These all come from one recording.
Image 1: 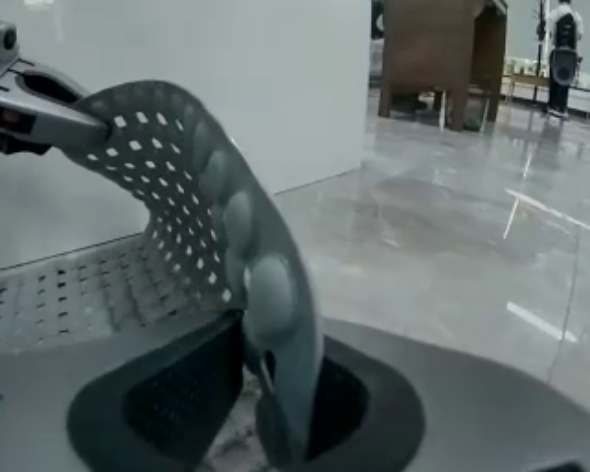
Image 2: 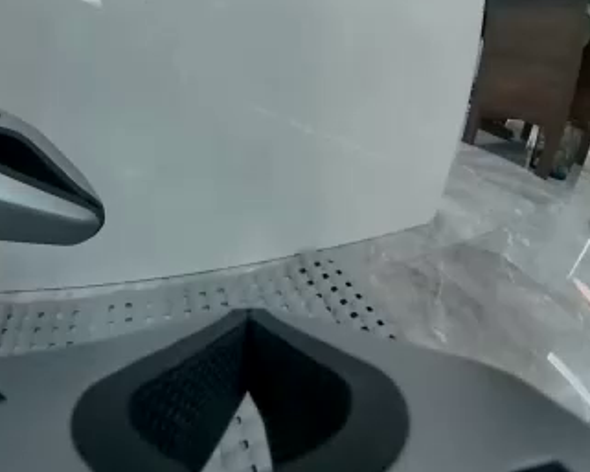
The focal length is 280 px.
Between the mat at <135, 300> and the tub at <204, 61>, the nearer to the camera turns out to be the tub.
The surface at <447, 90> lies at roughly 45 cm from the camera.
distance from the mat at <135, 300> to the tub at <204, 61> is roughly 36 cm
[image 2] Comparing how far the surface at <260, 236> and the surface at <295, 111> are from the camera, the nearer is the surface at <295, 111>.
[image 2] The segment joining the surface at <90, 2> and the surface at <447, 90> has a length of 58 cm.
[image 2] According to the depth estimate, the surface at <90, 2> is 17 cm from the camera.
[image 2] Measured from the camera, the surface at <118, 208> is 33 cm away.
